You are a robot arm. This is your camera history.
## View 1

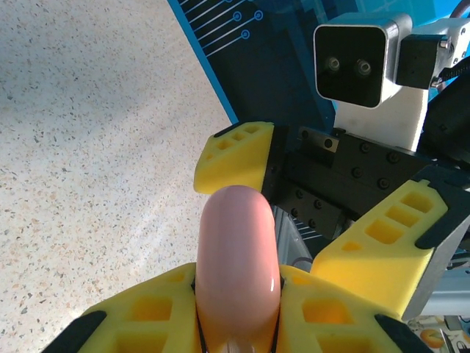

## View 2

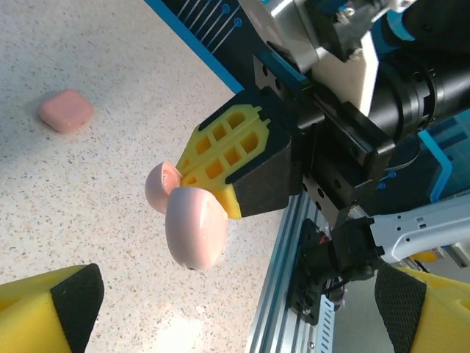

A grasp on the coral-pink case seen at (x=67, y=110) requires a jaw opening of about 6 centimeters.
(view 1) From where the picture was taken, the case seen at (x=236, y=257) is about 6 centimeters away.
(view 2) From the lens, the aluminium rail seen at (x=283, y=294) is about 46 centimeters away.
